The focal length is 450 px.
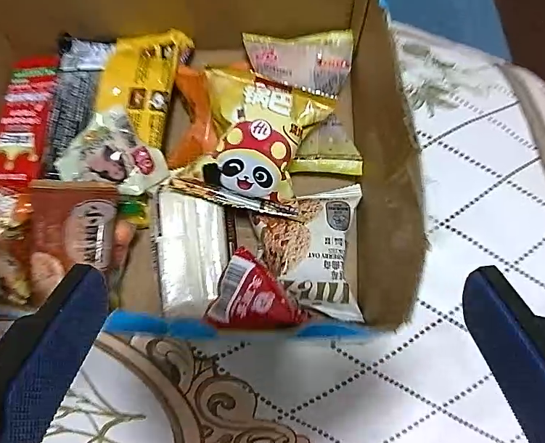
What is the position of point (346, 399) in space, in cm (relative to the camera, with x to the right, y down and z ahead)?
(4.8, 12.2, 28.4)

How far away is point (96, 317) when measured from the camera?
0.369 feet

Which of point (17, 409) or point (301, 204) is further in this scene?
point (301, 204)

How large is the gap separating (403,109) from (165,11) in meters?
0.213

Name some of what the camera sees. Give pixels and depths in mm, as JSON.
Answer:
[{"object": "quilted mat", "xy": [489, 194], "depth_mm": 308}, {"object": "small red packet", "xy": [250, 296], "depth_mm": 243}, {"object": "brown biscuit packet", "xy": [75, 231], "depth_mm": 269}, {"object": "cardboard box", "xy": [395, 158], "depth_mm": 244}]

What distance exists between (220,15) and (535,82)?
1.059 ft

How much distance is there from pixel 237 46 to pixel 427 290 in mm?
247

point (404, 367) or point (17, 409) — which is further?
point (404, 367)

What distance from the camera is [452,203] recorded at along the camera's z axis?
309mm

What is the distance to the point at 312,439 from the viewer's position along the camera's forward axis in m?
0.281

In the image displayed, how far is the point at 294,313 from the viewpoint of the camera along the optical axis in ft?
0.759

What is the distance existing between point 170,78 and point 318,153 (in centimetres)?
12.8

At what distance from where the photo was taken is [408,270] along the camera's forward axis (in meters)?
0.214

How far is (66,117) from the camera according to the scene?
0.309 metres

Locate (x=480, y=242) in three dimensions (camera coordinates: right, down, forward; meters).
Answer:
(0.148, 0.020, 0.299)

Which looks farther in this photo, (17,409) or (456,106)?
(456,106)

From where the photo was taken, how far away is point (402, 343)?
28.8cm

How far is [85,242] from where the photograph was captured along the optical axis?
0.879ft
